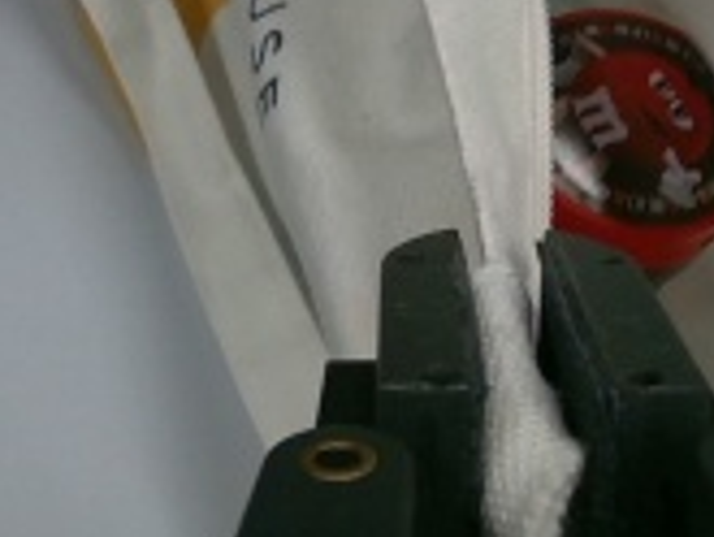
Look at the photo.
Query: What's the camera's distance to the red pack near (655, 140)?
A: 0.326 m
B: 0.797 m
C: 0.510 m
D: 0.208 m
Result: D
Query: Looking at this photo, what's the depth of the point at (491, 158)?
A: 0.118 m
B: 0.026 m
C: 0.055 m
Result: A
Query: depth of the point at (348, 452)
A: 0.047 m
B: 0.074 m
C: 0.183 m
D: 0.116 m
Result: B
